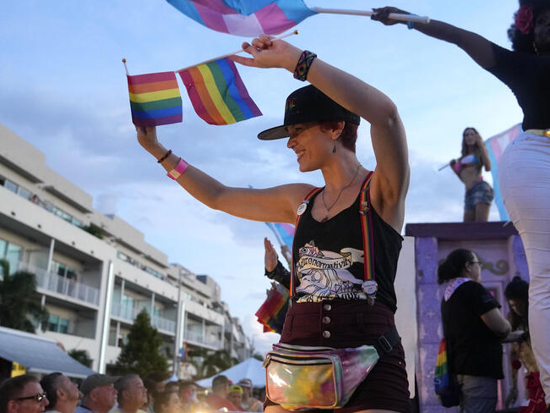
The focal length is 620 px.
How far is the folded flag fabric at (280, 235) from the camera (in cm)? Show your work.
Opposite edges: (267, 226), (295, 226)
Real span ~ 29.9 cm
Span in the image = 295 - 267 = 28 px
Depth = focal length * real span / span in the image = 620 * 29.9 / 28 = 662.1 cm
